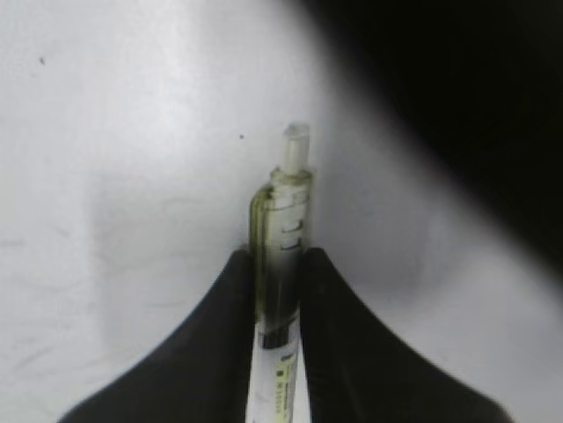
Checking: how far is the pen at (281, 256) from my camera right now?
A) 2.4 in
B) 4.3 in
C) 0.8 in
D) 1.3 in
B
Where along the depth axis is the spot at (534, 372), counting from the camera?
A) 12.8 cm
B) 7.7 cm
A
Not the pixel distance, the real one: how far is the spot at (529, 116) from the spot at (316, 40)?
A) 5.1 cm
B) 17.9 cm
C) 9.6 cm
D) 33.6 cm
A
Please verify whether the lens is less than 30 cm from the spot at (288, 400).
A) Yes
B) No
A
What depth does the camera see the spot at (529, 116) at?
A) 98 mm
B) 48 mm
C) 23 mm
A
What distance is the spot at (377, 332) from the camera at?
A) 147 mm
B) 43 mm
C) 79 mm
C
